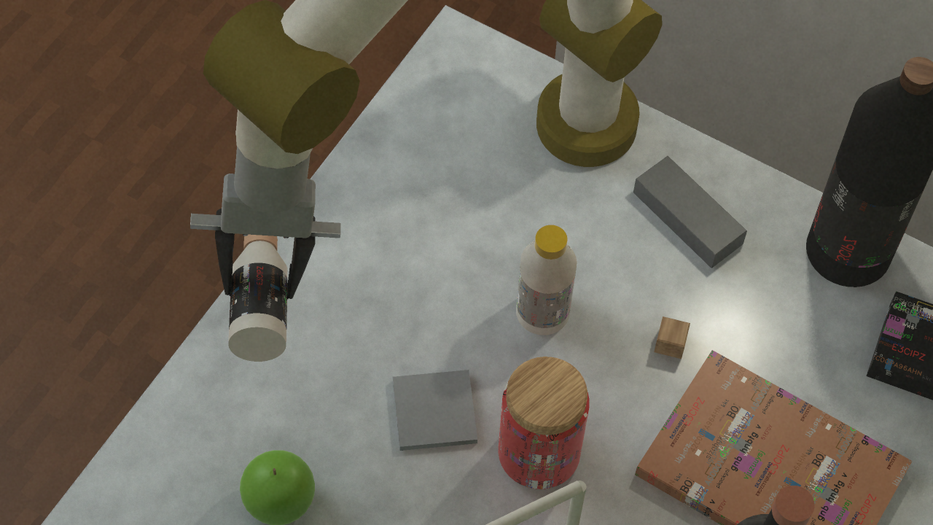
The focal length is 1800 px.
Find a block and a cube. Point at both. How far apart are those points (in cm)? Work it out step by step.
Block: pixel (689, 211), depth ≈ 183.4 cm
Cube: pixel (672, 337), depth ≈ 176.1 cm
Gap across the image ≈ 12.8 cm
Depth gap = 183.4 - 176.1 = 7.3 cm
Distance = √(gap across the image² + depth gap²) = √(12.8² + 7.3²) = 14.7 cm
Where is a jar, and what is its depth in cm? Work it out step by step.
Location: (543, 422)
Opposite edges: (501, 415), (585, 430)
Apparent size = √((585 - 501)² + (430 - 415)²) = 85 px
Physical size ≈ 7.7 cm
Depth = focal length × physical size / apparent size = 1800 × 7.7 / 85 = 163.1 cm
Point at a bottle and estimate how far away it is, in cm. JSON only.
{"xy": [875, 179], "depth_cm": 165.8}
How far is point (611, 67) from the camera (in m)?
1.73
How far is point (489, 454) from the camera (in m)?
1.73
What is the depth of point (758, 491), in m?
1.69
